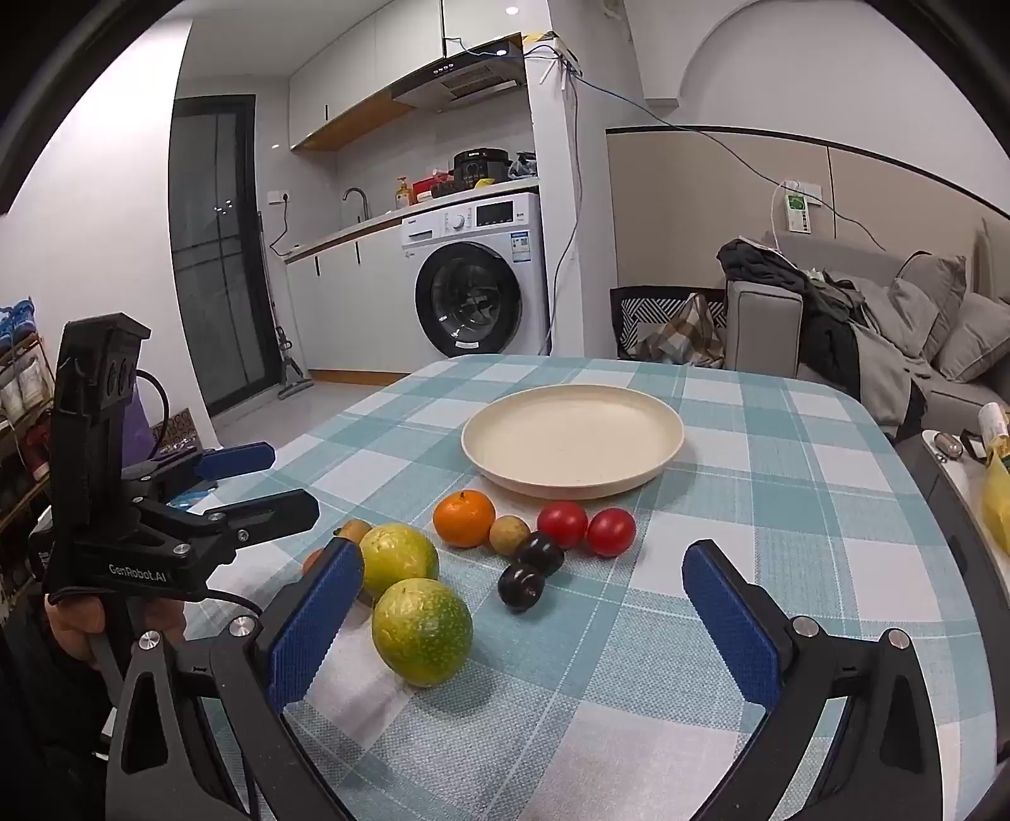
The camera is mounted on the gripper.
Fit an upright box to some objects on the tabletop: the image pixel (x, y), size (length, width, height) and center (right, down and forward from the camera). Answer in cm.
1. green citrus fruit: [421, 629]; [4.1, 3.6, 4.9]; [-3.5, 10.6, 14.9] cm
2. dark purple grape: [520, 586]; [1.9, 1.9, 2.3]; [0.8, 9.7, 19.0] cm
3. red cherry tomato: [611, 532]; [2.6, 2.0, 2.7]; [6.3, 7.7, 21.6] cm
4. red cherry tomato: [567, 522]; [2.5, 2.3, 2.8]; [3.6, 7.5, 22.8] cm

